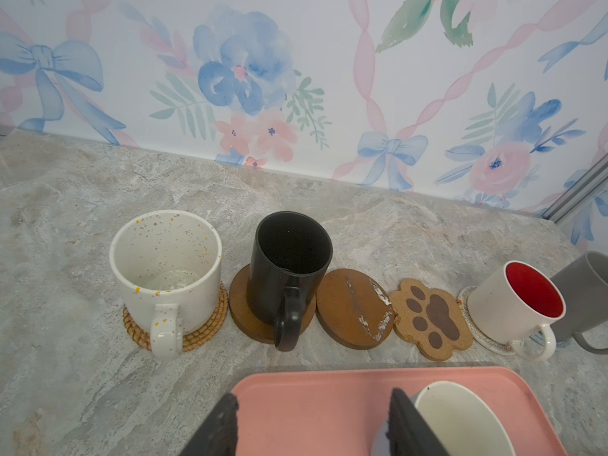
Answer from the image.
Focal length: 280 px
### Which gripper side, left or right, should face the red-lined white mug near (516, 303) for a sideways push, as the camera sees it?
right

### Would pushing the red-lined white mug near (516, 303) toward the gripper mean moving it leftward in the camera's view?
yes

